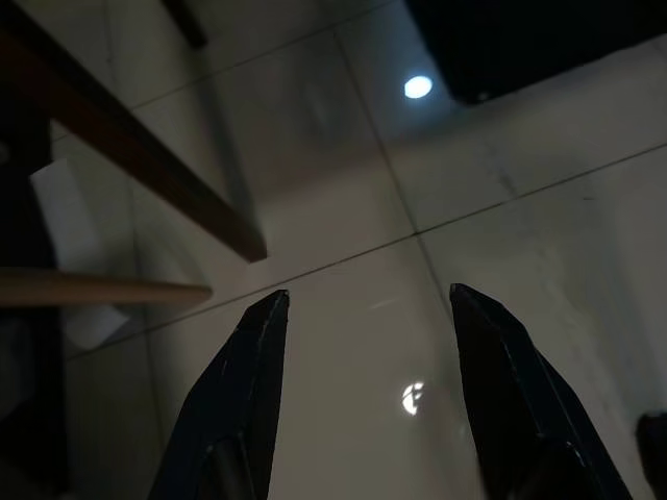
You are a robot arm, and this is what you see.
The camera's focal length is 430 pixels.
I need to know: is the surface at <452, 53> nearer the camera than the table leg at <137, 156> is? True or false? False
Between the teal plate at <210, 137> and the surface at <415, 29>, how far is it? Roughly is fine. Teal plate not visible
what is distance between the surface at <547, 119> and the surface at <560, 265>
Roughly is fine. Approximately 31 cm
